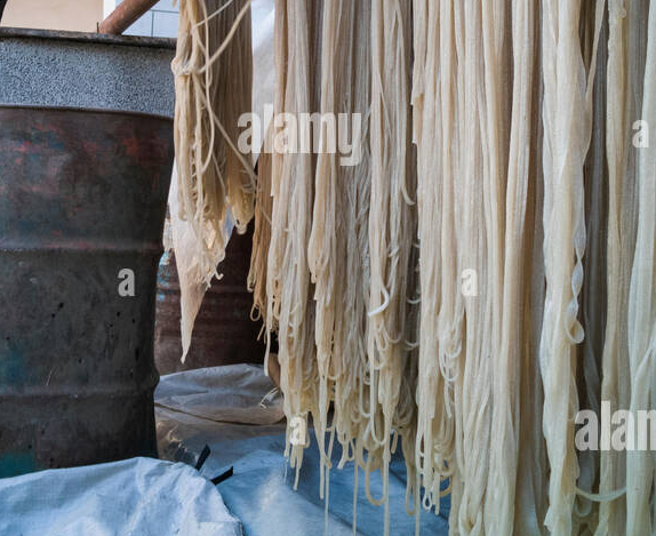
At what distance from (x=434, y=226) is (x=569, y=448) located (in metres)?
0.47

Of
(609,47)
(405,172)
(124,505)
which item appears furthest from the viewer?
(124,505)

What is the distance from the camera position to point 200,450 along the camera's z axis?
3.03 meters

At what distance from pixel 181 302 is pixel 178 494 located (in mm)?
1373

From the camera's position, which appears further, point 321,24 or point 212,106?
point 212,106

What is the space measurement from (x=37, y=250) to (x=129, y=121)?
1.34ft

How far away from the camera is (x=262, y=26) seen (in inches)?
113

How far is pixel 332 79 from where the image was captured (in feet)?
6.76

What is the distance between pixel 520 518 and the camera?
1396 mm

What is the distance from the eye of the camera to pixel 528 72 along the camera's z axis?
1.37 m

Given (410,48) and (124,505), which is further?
(124,505)

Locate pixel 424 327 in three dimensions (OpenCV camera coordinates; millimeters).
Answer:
(144, 87, 1655)

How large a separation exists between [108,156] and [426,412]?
1.41 m

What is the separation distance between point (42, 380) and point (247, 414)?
0.94 meters

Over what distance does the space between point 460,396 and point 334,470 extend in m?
1.40

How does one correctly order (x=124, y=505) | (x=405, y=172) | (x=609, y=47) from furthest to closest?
(x=124, y=505) > (x=405, y=172) > (x=609, y=47)

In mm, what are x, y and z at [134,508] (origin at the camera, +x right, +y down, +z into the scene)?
(-445, 547, 2548)

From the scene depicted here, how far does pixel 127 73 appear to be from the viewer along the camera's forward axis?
110 inches

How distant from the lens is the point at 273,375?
11.6 ft

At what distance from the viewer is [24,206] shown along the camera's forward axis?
2.74m

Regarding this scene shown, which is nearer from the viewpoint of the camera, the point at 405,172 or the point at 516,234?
the point at 516,234

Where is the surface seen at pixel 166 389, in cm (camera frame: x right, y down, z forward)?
(-56, 41, 380)

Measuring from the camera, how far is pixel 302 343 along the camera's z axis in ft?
7.31
